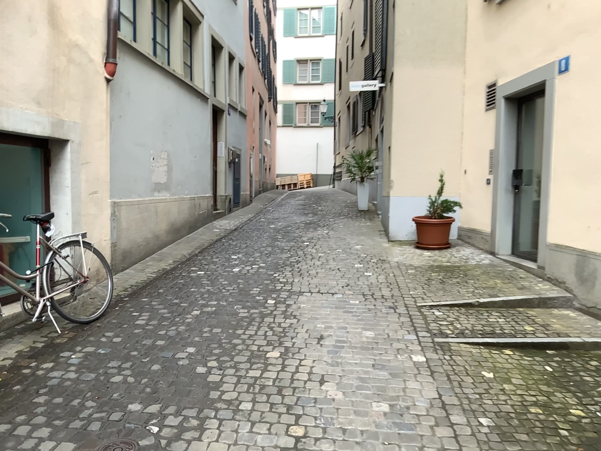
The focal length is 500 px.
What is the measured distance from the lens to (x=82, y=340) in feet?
12.3

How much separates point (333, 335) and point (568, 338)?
1.83 meters

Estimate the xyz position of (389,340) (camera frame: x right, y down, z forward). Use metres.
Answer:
(0.71, 0.87, 3.79)

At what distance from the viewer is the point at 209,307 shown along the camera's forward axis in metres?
4.57

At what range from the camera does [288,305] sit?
462cm

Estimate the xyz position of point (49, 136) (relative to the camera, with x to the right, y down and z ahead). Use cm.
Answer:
(-211, -77, 429)

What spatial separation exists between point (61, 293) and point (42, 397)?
1264 millimetres

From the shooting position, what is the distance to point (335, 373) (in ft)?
10.5

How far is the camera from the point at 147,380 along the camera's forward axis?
10.2 ft

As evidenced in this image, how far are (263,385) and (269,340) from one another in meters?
0.72

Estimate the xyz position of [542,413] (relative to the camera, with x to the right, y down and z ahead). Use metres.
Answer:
(1.39, 1.06, 2.82)

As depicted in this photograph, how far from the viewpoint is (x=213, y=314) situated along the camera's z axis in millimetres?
4355

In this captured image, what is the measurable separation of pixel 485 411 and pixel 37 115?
157 inches

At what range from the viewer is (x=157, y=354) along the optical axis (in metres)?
3.49

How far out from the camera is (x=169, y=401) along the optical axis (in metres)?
2.85

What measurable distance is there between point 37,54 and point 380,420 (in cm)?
383

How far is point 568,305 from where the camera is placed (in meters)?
4.74
